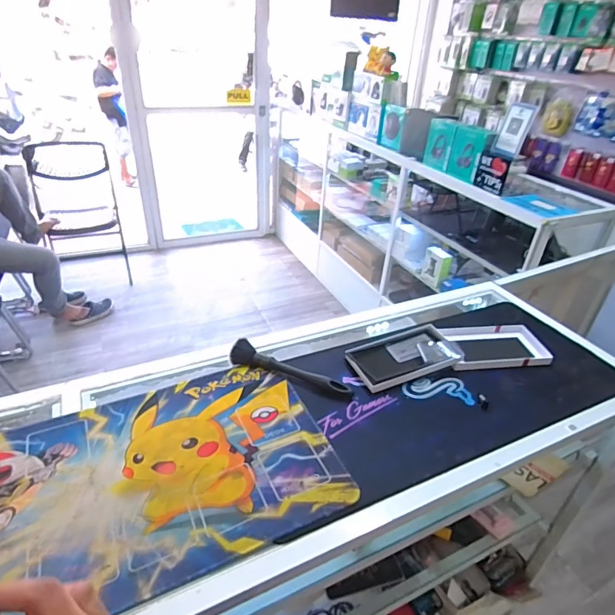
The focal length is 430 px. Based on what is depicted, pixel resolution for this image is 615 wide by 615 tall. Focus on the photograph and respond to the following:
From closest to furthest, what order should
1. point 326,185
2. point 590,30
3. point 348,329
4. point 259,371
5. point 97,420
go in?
point 97,420
point 259,371
point 348,329
point 590,30
point 326,185

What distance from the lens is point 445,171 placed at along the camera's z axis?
1726mm

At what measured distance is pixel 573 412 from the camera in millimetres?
673

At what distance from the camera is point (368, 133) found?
217.9 centimetres

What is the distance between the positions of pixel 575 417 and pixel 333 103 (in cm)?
216.8

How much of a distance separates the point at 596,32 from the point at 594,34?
0.011 metres

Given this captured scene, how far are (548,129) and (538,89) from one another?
8.46 inches

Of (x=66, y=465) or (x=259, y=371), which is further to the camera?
(x=259, y=371)

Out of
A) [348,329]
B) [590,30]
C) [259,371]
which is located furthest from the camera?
[590,30]

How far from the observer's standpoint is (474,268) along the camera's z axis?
1.980 metres

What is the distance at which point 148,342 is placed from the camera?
2365 mm

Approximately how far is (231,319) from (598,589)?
6.632 feet

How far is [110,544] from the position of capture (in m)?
0.473

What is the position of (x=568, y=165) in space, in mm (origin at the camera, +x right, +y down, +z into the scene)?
(1344, -734, 2227)

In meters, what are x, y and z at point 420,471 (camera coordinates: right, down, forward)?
(0.150, 0.218, 0.571)

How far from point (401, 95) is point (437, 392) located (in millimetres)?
1714

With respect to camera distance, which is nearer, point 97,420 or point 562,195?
point 97,420

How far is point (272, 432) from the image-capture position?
615mm

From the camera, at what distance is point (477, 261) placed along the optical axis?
1962 millimetres

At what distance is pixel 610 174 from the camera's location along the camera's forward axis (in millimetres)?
2031

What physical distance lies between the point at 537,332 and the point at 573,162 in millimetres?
1813

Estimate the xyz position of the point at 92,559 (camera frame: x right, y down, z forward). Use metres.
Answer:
(-0.228, 0.268, 0.457)
